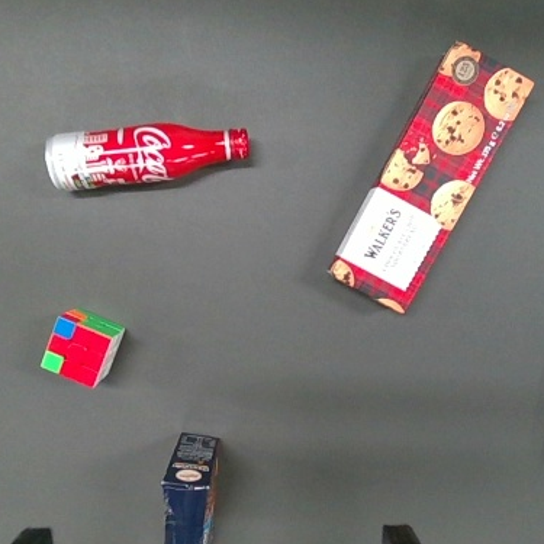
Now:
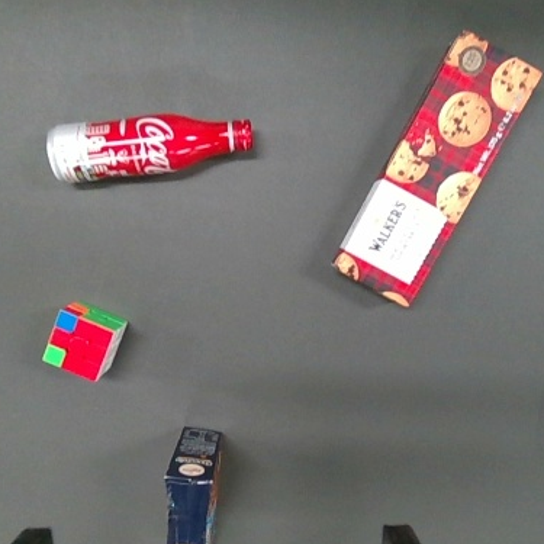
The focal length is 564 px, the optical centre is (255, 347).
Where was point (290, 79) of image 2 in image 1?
[286, 88]
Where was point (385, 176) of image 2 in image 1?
[379, 184]
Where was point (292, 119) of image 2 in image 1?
[288, 128]
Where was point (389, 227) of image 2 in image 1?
[384, 234]
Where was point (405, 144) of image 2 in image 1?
[399, 152]
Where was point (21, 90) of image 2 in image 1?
[19, 100]
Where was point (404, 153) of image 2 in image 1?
[398, 161]
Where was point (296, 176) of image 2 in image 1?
[292, 184]
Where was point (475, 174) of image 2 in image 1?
[468, 182]
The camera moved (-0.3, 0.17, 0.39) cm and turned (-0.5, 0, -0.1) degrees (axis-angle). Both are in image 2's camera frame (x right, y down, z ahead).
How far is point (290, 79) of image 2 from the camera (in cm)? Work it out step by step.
Same point in image 1: (286, 88)
Lens distortion: small
With the camera's turn undone = (286, 88) rotated by (0.5, 0, 0.1) degrees = (287, 82)
Disparity in x = 287 - 290 = -3 px, too small to triangulate
Estimated depth ≈ 50.7 cm
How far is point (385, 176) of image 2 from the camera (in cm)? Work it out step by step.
Same point in image 1: (379, 184)
Lens distortion: small
With the camera's turn undone = (379, 184) rotated by (0.5, 0, 0.1) degrees = (380, 179)
Disparity in x = 380 - 385 = -5 px, too small to triangulate
Estimated depth ≈ 49.9 cm
